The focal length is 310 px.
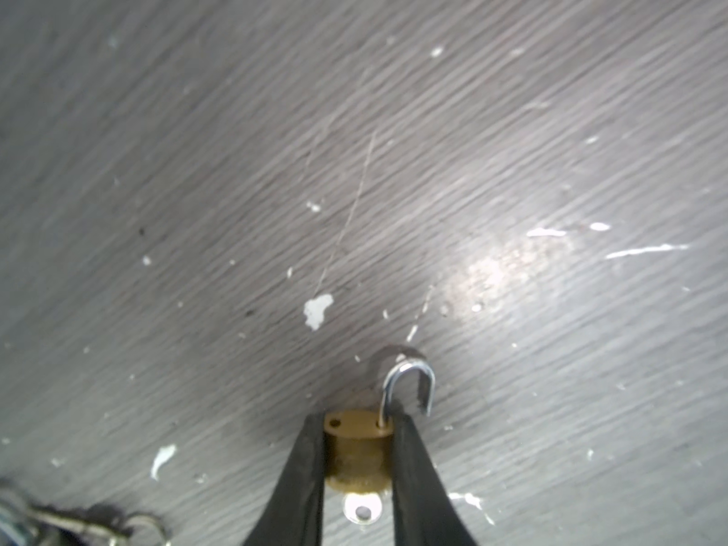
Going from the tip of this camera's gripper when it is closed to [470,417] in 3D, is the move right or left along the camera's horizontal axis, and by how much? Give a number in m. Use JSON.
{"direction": "right", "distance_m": 0.036}

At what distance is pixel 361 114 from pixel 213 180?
41 mm

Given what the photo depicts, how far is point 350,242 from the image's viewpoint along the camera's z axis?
0.271 ft

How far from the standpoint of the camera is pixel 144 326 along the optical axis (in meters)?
0.090

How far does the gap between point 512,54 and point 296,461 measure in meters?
0.103

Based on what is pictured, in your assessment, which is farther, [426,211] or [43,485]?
[43,485]

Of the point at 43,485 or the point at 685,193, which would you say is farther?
the point at 43,485

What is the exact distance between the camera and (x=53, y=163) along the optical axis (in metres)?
0.077

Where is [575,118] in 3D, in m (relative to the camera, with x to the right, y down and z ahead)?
(0.051, -0.035, 0.074)

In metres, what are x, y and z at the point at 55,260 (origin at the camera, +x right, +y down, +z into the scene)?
(-0.088, -0.003, 0.085)

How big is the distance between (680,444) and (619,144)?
0.299 feet

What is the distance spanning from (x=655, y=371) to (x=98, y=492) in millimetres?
186

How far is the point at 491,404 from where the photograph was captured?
0.317ft

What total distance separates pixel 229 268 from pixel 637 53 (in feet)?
0.367

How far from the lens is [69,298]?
88mm

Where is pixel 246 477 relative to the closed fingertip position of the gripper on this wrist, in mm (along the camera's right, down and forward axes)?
(-37, 18, 10)

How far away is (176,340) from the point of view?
9.1cm

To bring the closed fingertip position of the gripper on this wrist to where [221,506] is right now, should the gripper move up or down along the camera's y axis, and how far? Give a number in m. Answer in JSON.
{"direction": "down", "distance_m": 0.029}

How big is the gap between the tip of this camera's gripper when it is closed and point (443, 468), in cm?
3.3

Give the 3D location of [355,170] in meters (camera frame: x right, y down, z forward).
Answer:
(-0.002, -0.025, 0.077)

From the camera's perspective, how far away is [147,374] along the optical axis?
9.5cm

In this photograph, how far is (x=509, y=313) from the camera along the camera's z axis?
88 mm

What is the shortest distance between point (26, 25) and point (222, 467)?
0.413ft

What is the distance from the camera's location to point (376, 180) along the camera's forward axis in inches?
3.07

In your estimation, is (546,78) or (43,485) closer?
(546,78)
